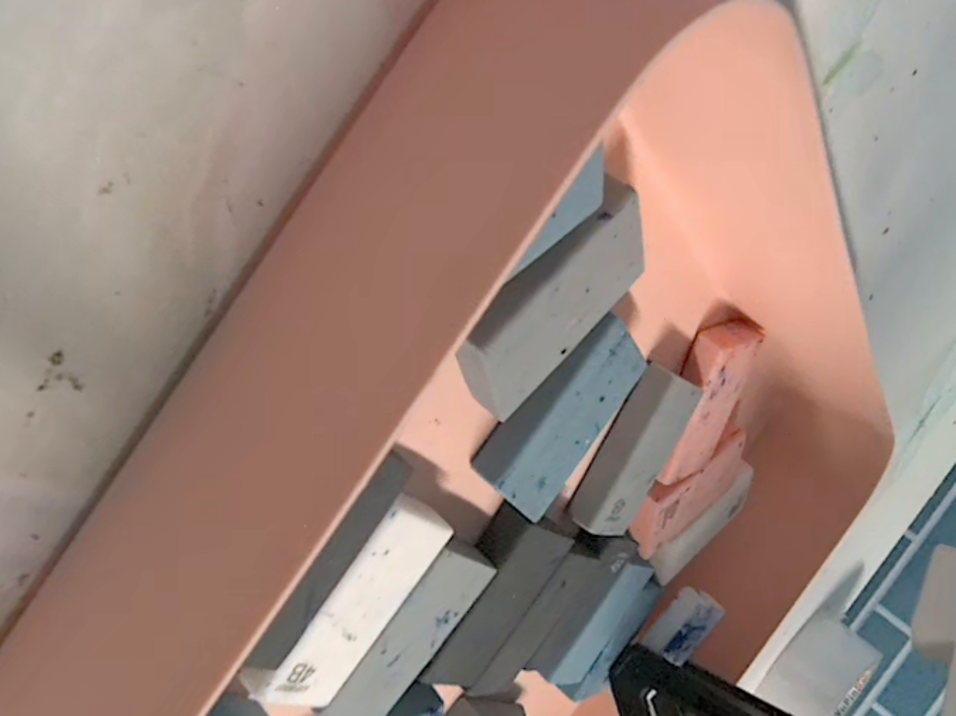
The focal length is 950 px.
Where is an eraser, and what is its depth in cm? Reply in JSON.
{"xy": [534, 452], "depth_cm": 20.8}
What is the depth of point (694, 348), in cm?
26.0
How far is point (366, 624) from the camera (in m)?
0.194
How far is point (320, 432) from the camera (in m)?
0.117
